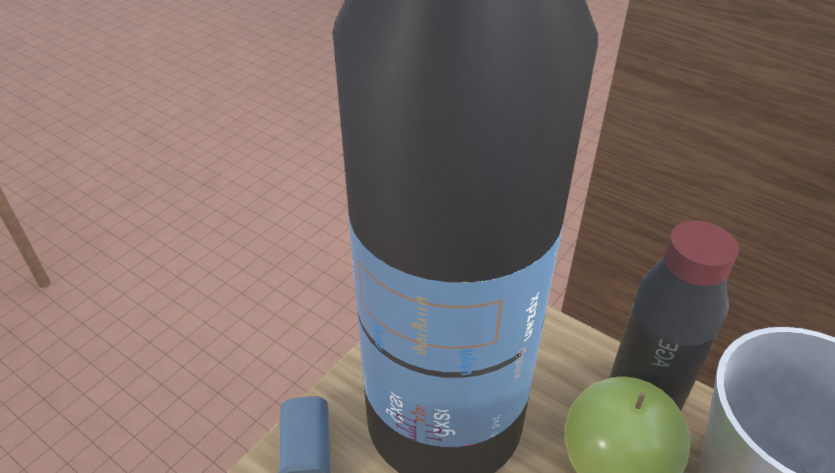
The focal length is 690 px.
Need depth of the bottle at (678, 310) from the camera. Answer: 324 millimetres
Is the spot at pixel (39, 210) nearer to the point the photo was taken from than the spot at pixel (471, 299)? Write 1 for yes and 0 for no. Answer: 0
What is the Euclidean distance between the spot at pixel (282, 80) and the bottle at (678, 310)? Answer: 2288 millimetres
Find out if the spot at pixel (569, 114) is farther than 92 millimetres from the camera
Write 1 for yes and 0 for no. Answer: 1
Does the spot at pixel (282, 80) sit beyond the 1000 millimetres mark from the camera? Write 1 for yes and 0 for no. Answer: 1
